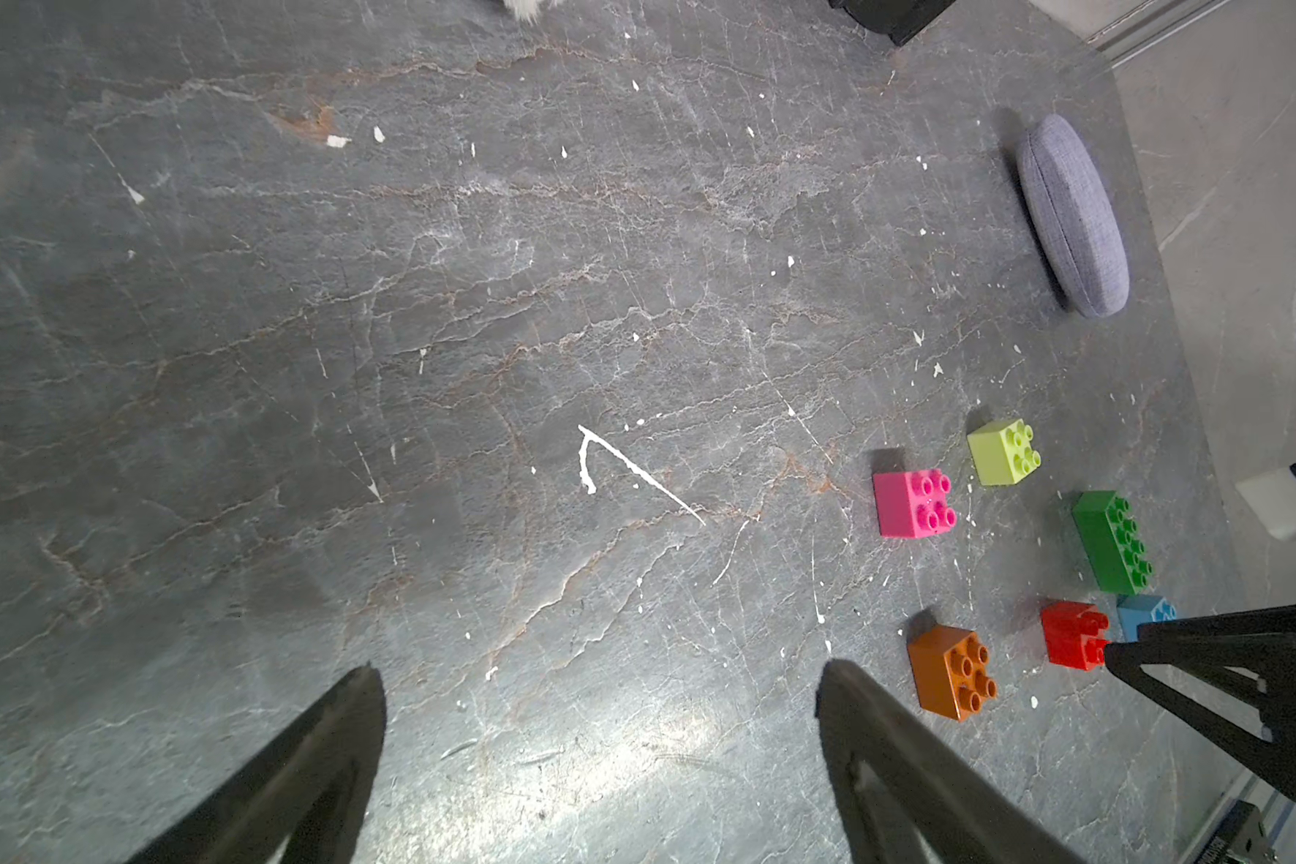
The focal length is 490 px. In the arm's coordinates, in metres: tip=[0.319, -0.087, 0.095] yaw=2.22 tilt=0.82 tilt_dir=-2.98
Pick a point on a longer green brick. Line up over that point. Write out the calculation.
Longer green brick: at (1104, 519)
Where the gripper would land: (495, 632)
Offset right in the picture: about 0.440 m
Offset up in the picture: about 0.040 m
Picture right, in the arm's axes = (cos(yaw), sin(yaw)) = (cos(2.22), sin(2.22)) = (-0.605, 0.797)
Picture up, in the arm's axes = (-sin(yaw), cos(yaw)) = (-0.797, -0.605)
Move = offset right * picture right + offset up * picture up = 0.440 * (-0.605, 0.797) + 0.040 * (-0.797, -0.605) = (-0.298, 0.326) m
Target = tip + move = (0.319, -0.087) + (-0.298, 0.326) = (0.021, 0.239) m
Length of the move = sqrt((-0.298)^2 + 0.326^2) = 0.442 m
Lined up before the move (within 0.02 m)? 0.442 >= 0.02, so no
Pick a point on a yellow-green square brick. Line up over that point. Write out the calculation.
Yellow-green square brick: at (1001, 443)
Where the gripper would land: (495, 632)
Offset right in the picture: about 0.306 m
Offset up in the picture: about 0.081 m
Picture right, in the arm's axes = (cos(yaw), sin(yaw)) = (cos(2.22), sin(2.22)) = (-0.605, 0.797)
Picture up, in the arm's axes = (-sin(yaw), cos(yaw)) = (-0.797, -0.605)
Move = offset right * picture right + offset up * picture up = 0.306 * (-0.605, 0.797) + 0.081 * (-0.797, -0.605) = (-0.250, 0.195) m
Target = tip + move = (0.319, -0.087) + (-0.250, 0.195) = (0.069, 0.108) m
Length of the move = sqrt((-0.250)^2 + 0.195^2) = 0.317 m
Lined up before the move (within 0.02 m)? 0.317 >= 0.02, so no
